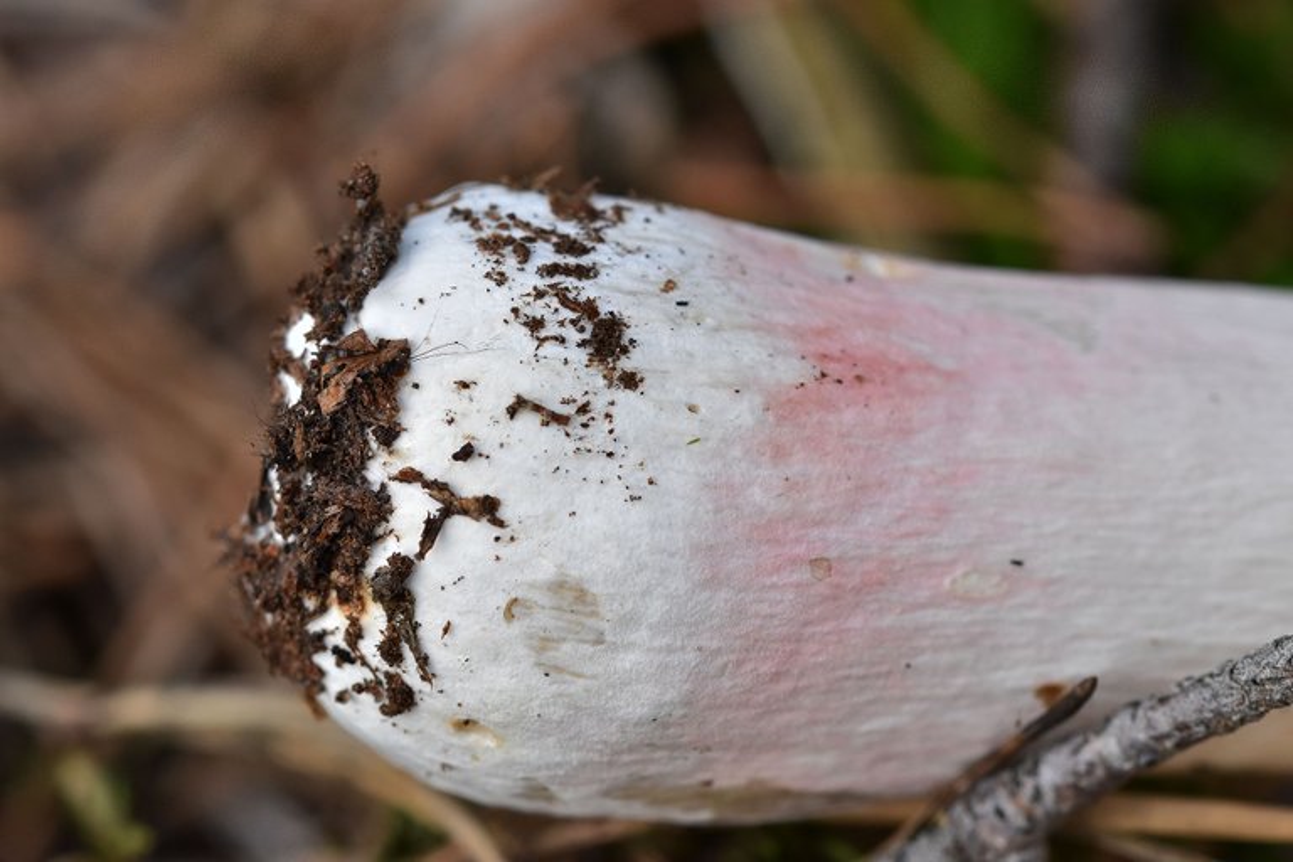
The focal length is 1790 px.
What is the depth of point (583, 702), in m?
0.079
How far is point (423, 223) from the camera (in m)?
0.085
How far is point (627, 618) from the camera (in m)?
0.078
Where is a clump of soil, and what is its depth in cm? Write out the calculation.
Pixel: (329, 473)
Endpoints: (313, 696), (359, 165)
Span in pixels = sqrt((359 - 313)^2 + (696 - 165)^2) = 533 px
Real span: about 2.4 cm
Distance = focal length * real span / span in pixels = 1790 * 2.4 / 533 = 8.1 cm
